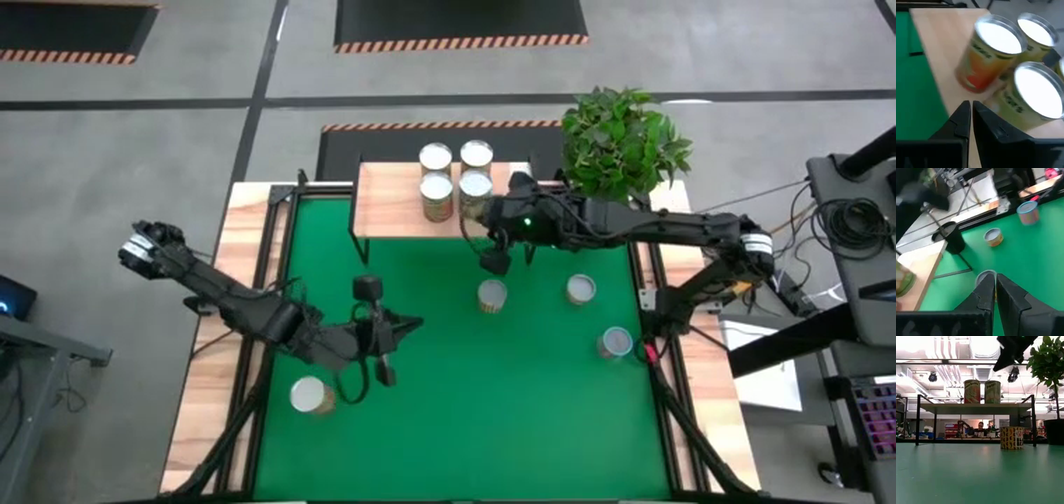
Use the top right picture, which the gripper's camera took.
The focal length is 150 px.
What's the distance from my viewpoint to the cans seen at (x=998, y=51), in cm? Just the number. 17.3
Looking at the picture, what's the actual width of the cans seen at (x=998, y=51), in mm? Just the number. 59
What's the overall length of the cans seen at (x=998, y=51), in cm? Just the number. 11.5
